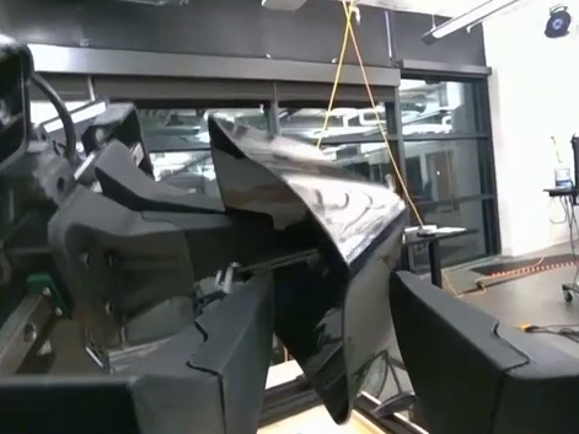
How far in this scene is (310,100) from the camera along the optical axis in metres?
3.799

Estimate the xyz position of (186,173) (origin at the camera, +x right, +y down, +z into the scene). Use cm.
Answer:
(-91.6, -38.4, 357.4)

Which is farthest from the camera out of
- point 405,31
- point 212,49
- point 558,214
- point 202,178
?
point 558,214

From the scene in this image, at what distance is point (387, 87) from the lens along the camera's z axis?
4.220m

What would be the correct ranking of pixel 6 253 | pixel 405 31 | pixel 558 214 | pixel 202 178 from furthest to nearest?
pixel 558 214
pixel 405 31
pixel 202 178
pixel 6 253

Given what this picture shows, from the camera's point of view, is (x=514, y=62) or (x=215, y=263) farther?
(x=514, y=62)

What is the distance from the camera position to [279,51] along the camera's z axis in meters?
3.556

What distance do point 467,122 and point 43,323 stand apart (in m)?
5.475

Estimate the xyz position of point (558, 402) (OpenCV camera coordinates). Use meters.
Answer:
(0.032, 0.022, 0.046)

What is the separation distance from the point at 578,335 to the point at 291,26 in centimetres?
334.7

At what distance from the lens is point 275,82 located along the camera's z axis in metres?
3.638

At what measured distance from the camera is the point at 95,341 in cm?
14.8

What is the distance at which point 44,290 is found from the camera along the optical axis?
0.137m

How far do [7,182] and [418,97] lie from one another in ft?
16.271

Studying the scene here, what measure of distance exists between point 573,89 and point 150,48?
4628 millimetres

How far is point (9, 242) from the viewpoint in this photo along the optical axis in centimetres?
14.1

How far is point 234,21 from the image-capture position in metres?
3.382

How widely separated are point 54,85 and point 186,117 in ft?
3.346

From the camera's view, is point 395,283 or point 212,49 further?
point 212,49

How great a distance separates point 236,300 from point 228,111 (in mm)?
3723

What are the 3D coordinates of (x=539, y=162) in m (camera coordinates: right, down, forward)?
(3.042, -0.660, 4.742)

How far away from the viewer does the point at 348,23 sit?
12.470ft
